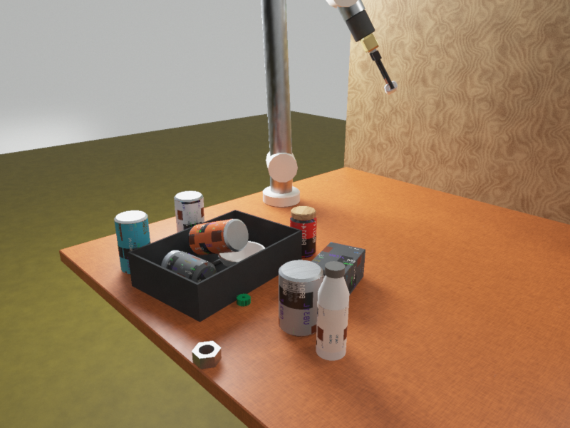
Q: If I'm looking through this camera, how far away is the jar located at [308, 228]? Measure in inches.
A: 40.9 inches
Q: What's the distance to the gear located at [243, 299] from the camera position? Measure in inches.
A: 34.8 inches
Q: For the log: distance between the nut located at [206, 354] and the can located at [219, 237]? Measure in inches.
A: 10.7 inches
